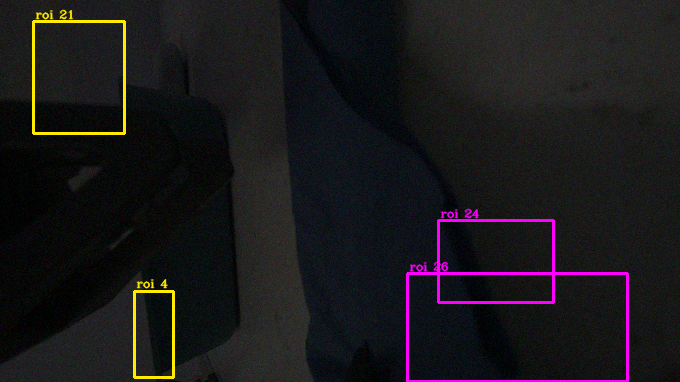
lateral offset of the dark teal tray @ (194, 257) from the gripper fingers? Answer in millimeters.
153 mm to the left
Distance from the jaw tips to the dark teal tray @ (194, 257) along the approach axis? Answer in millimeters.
130 mm
